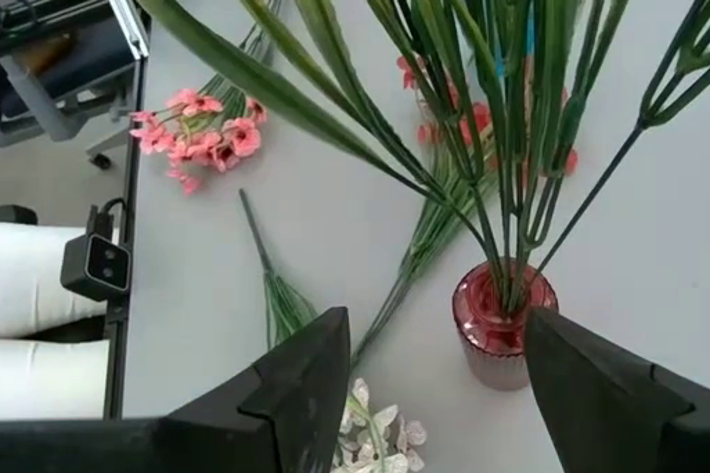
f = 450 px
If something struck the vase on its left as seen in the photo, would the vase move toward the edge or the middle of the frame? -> the edge
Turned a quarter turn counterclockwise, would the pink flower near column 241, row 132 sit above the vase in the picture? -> no
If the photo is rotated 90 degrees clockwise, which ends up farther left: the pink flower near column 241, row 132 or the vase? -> the vase
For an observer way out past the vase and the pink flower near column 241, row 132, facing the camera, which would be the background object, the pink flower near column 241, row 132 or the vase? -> the vase
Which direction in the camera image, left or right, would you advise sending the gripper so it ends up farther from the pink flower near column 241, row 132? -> right
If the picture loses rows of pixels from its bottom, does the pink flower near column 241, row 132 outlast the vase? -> yes
